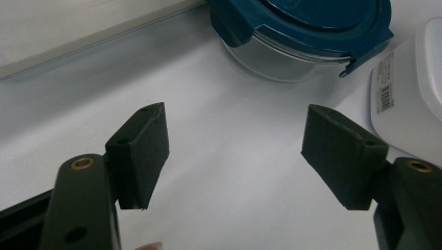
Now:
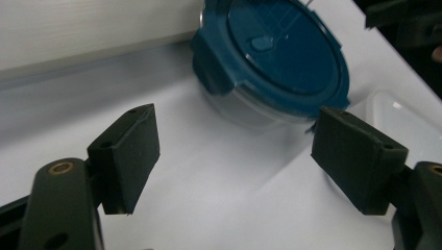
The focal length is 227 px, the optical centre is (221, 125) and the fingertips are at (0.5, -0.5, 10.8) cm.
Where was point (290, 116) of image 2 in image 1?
[322, 57]
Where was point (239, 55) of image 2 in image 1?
[258, 1]
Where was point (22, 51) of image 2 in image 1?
[57, 33]
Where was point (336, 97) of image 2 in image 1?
[373, 28]
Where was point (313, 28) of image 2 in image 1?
out of view
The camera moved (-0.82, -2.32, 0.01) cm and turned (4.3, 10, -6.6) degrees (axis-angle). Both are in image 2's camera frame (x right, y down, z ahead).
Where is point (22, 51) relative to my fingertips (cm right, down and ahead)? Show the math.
In image 1: (57, 33)
Lens distortion: small
With the camera's turn undone = (57, 33) rotated by (-4.3, -10, 6.6) degrees = (8, 17)
Parallax in y = 17 − 51 = -34 px
Pixels from centre = 17 − 125 = -108 px
Depth = (focal length × move down − pixels from centre × move ahead) ÷ parallax = (227 × (-2.32) − (-108) × 0.01) ÷ (-34) = (-526.64 − (-1.08)) ÷ (-34) = -525.56 ÷ (-34) = 15.5 cm
Right of the camera = (x − centre x) × depth ÷ focal length = (22 − 221) × 15.5 ÷ 227 = -13.6 cm
Down from the camera = (y − centre y) × depth ÷ focal length = (51 − 125) × 15.5 ÷ 227 = -5.1 cm
Offset = (right, down, depth) − fingertips = (-13.6, -5.1, 15.5) − (0.5, -0.5, 10.8) = (-14.1, -4.6, 4.7) cm
Would closing now pinch that exact spot? no
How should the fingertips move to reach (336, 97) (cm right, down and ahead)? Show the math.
In image 1: (373, 28)
Lens distortion: small
With the camera's turn undone = (373, 28) rotated by (-4.3, -10, 6.6) degrees = (326, 69)
Parallax in y = 69 − 97 = -28 px
Pixels from centre = 69 − 125 = -56 px
Depth = (focal length × move down − pixels from centre × move ahead) ÷ parallax = (227 × (-2.32) − (-56) × 0.01) ÷ (-28) = (-526.64 − (-0.56)) ÷ (-28) = -526.08 ÷ (-28) = 18.8 cm
Right of the camera = (x − centre x) × depth ÷ focal length = (336 − 221) × 18.8 ÷ 227 = 9.5 cm
Down from the camera = (y − centre y) × depth ÷ focal length = (97 − 125) × 18.8 ÷ 227 = -2.3 cm
Offset = (right, down, depth) − fingertips = (9.5, -2.3, 18.8) − (0.5, -0.5, 10.8) = (9.0, -1.8, 8.0) cm
Would closing now pinch that exact spot? no
